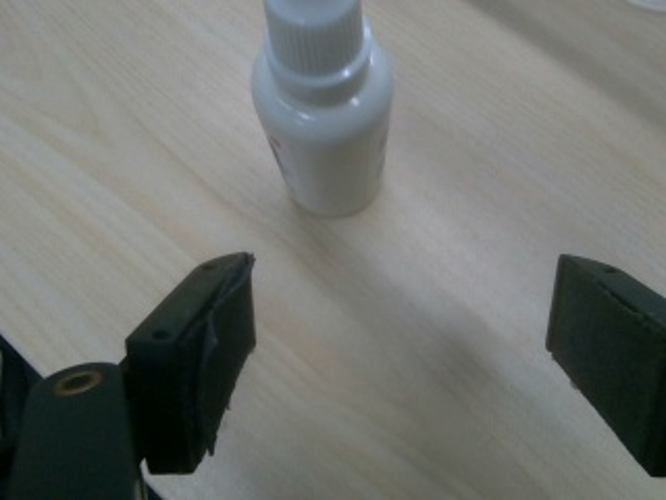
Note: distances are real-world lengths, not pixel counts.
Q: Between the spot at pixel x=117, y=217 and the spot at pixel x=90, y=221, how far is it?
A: Approximately 0.3 inches.
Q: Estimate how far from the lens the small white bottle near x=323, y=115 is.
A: Approximately 3.6 inches.
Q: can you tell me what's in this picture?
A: a white plastic bottle stands on a light wood-grain surface, with the two dark jaws of a gripper open in front of it.
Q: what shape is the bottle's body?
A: it's a cylinder with rounded shoulders.
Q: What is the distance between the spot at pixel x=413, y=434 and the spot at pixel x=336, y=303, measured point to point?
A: Approximately 1.7 inches.
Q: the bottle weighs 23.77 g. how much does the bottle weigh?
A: 23.77 g
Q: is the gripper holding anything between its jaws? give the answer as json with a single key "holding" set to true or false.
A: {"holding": false}
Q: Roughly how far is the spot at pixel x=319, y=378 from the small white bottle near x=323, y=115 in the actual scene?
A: Approximately 2.9 inches.
